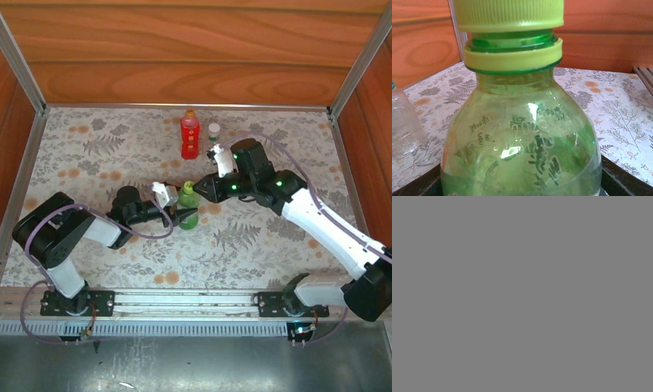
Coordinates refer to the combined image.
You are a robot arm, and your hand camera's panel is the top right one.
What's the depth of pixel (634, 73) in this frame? 56.1 cm
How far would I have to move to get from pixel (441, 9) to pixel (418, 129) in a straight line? 54.0 cm
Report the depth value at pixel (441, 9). 63.7 cm
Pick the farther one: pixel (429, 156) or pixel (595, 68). Pixel (595, 68)
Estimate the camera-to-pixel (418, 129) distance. 31.8 cm
